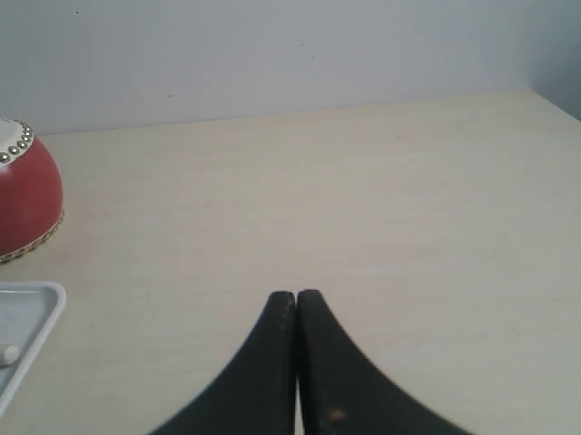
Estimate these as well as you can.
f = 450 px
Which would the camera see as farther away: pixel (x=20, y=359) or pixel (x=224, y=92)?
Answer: Pixel (x=224, y=92).
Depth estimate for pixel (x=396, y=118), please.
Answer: Approximately 659 millimetres.
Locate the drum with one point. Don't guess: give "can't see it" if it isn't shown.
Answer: (x=26, y=194)
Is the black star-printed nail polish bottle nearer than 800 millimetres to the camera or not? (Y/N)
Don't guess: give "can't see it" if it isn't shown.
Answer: can't see it
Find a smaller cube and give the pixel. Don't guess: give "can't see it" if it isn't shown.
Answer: can't see it
